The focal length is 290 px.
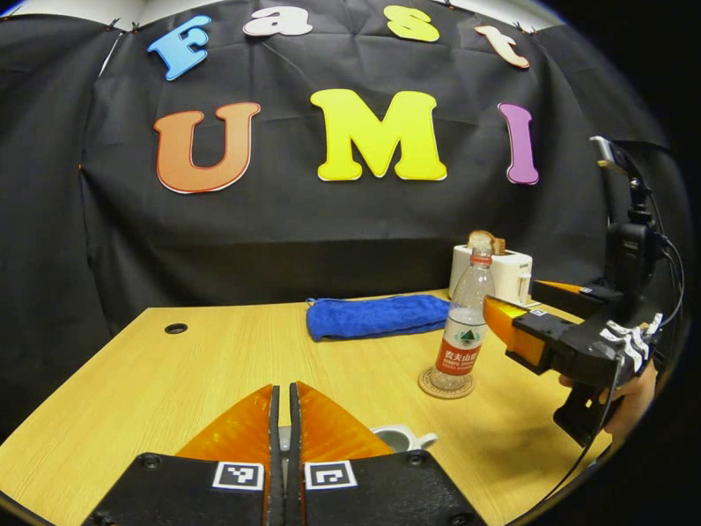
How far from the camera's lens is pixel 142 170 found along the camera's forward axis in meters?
0.576

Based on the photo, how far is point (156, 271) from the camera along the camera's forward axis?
0.637 meters

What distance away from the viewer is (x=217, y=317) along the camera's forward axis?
1.946 feet

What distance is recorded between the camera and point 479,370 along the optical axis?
0.400m

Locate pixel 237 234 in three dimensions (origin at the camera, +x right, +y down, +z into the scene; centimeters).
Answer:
(-27.3, -8.0, 64.3)

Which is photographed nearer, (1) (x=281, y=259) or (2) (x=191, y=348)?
(2) (x=191, y=348)

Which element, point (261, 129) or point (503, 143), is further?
point (503, 143)

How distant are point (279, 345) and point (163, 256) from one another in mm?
435

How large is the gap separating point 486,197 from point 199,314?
85.5 centimetres

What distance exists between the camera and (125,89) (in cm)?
50.9

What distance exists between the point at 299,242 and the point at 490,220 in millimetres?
556

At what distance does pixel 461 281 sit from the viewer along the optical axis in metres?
0.343

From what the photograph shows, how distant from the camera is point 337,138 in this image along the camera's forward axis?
0.649 m

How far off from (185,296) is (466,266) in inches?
29.00

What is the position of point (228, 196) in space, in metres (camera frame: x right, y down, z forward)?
(-0.295, -0.193, 0.633)

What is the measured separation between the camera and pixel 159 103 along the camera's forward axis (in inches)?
22.09

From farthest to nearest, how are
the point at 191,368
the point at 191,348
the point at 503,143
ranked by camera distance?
the point at 503,143
the point at 191,348
the point at 191,368

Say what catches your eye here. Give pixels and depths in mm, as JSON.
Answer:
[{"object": "bottle", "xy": [460, 336], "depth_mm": 329}, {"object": "teapot", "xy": [399, 438], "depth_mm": 206}]
